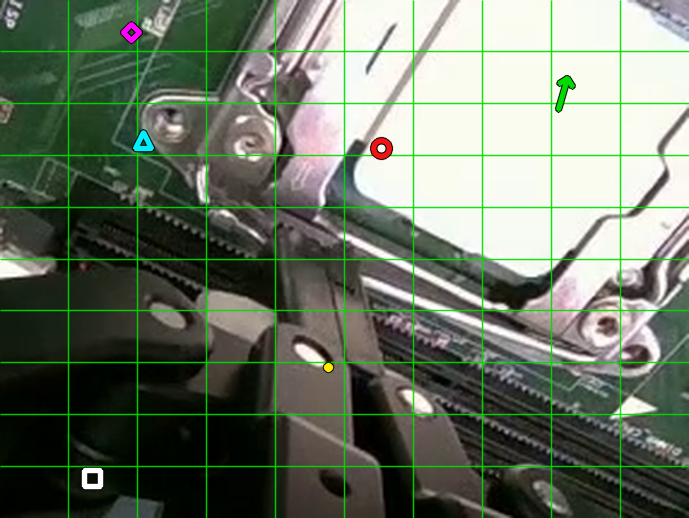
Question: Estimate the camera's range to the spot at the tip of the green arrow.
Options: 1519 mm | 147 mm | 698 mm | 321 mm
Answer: 147 mm

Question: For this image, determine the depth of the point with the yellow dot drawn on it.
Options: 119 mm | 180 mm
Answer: 119 mm

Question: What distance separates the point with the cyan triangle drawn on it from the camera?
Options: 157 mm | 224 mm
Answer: 157 mm

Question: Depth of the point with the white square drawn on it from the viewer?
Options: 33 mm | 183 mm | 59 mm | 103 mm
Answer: 103 mm

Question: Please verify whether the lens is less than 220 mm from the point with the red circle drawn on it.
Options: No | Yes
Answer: Yes

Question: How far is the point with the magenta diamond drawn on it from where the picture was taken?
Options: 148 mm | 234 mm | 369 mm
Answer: 148 mm

